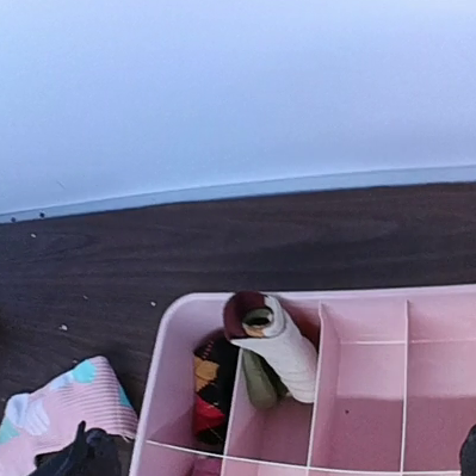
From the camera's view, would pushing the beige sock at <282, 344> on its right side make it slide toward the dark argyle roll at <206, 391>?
yes
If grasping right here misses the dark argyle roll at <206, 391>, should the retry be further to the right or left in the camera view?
left
